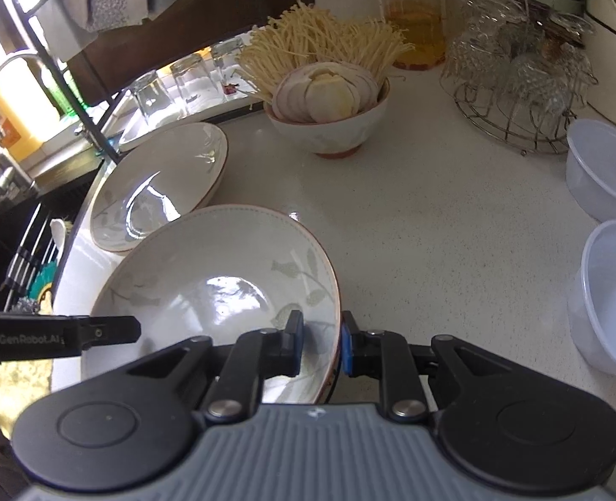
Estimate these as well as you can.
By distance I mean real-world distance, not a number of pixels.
What distance separates pixel (340, 60) from pixel (516, 314)? Round it.

26 centimeters

how far away is pixel (339, 486) from the camera in this shot
Round it.

4 centimeters

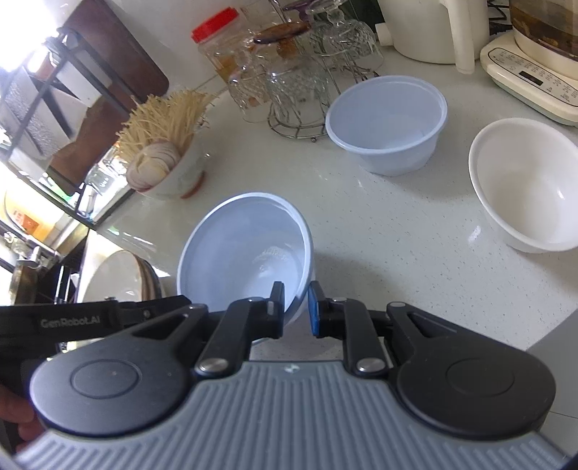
What distance separates pixel (363, 114) from pixel (285, 347)? Round it.

24 centimeters

how far away is pixel (363, 114) from the camera in this shot
Round it.

26 centimeters

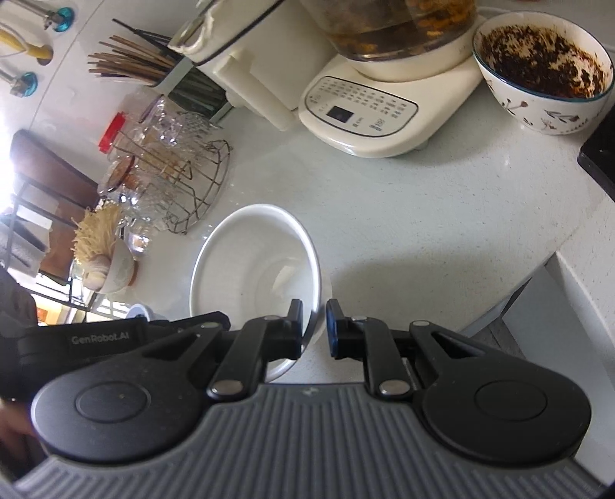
What distance separates pixel (140, 327) from pixel (336, 470)? Round it.

15 centimeters

how far away is pixel (153, 96) from the camera in this shot
Round it.

41 centimeters

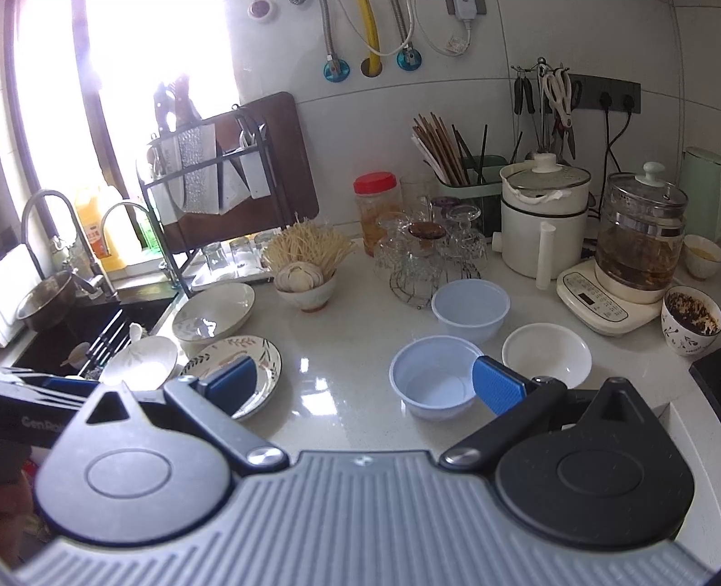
What distance separates pixel (329, 47) from pixel (519, 470)? Round it.

74 centimeters

how far away is pixel (170, 255) from the camera in this shot
Round it.

67 centimeters

